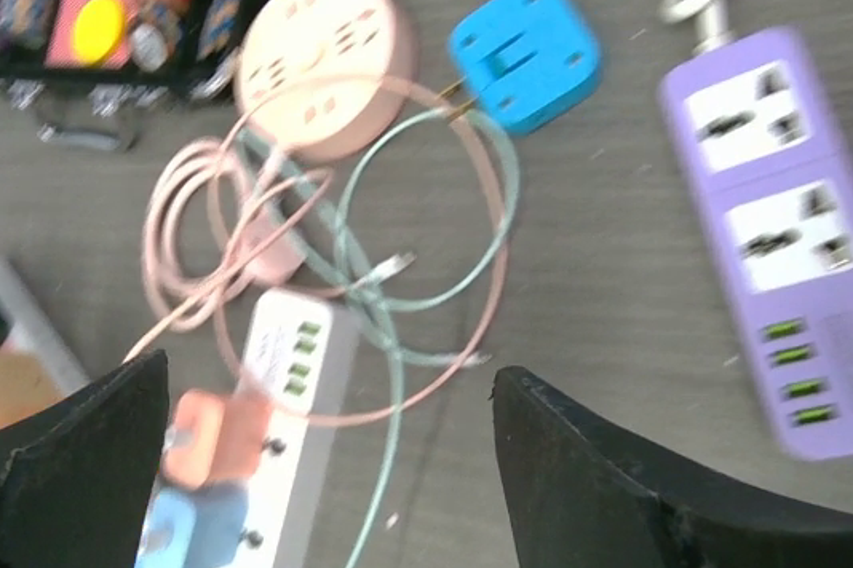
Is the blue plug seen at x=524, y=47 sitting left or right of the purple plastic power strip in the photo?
left
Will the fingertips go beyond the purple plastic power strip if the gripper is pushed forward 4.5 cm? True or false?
false
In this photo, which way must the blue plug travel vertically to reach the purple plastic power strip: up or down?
down
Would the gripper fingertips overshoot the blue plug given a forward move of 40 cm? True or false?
true
